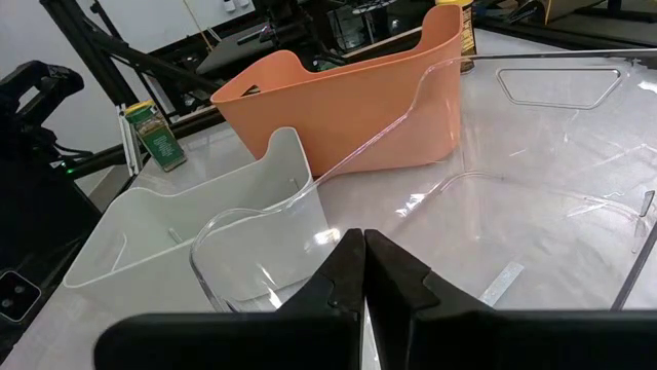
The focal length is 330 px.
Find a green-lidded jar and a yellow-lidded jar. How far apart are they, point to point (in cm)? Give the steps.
Green-lidded jar: at (145, 117), depth ≈ 54.9 cm
Yellow-lidded jar: at (470, 47), depth ≈ 49.5 cm
Difference across the image ≈ 52.7 cm
Depth difference = 54.9 − 49.5 = 5.4 cm
Total distance = √(difference across the image² + depth difference²) = √(52.7² + 5.4²) = 53.0 cm
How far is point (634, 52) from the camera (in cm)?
37.3
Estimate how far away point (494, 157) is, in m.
0.329
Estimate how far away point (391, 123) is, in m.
0.322
